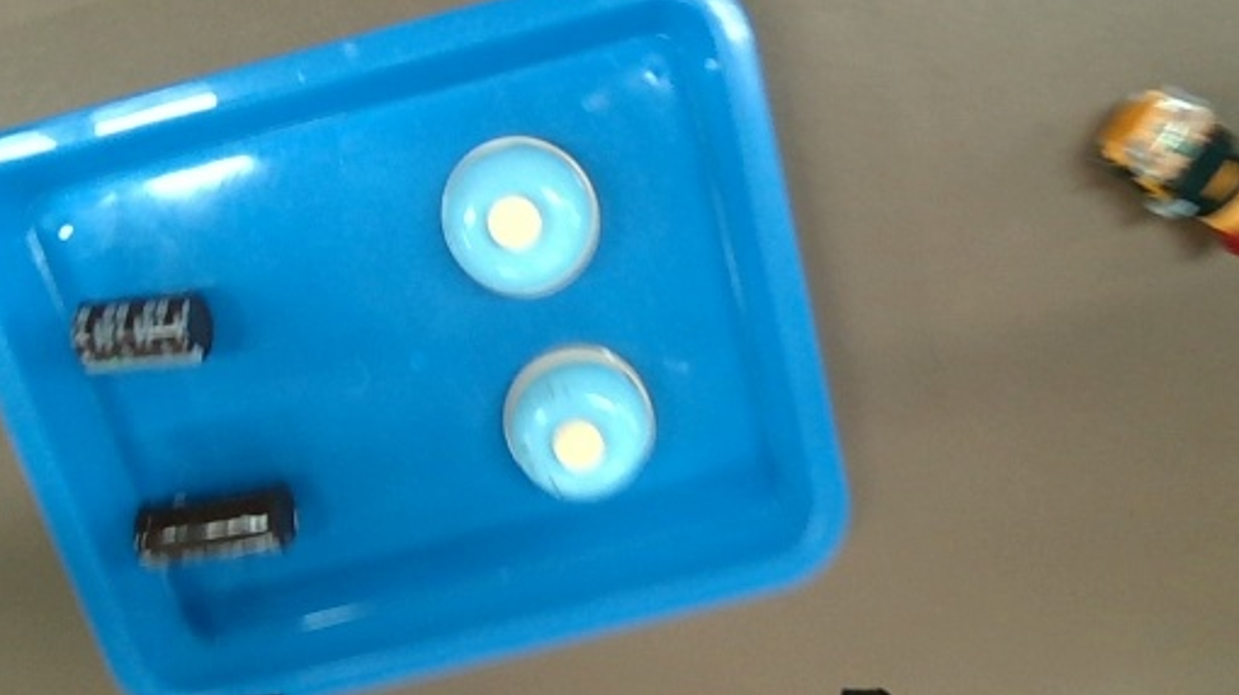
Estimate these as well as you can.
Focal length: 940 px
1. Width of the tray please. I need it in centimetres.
~33.4 centimeters
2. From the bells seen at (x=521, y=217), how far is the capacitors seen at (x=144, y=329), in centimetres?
~16.4 centimeters
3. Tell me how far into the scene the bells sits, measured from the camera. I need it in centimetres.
~36.0 centimeters
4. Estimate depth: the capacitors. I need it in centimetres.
~38.3 centimeters
